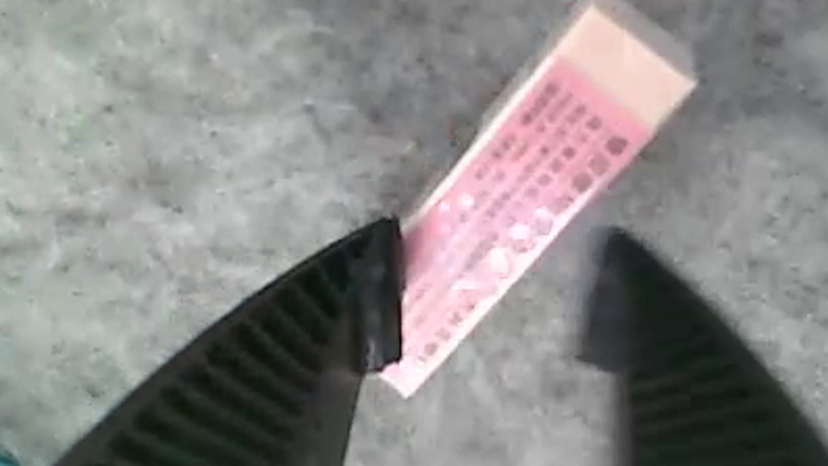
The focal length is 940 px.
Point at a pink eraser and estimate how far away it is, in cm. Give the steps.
Pixel: (552, 157)
Opposite edges: (462, 155), (559, 234)
Size in the image = sqrt((559 - 462)^2 + (234 - 155)^2) = 125 px
Actual size: about 1.8 cm
Distance = focal length * actual size / size in the image = 940 * 1.8 / 125 = 13.5 cm
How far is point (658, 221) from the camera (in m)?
0.133
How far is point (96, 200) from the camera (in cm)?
13.6
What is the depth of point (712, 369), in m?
0.102
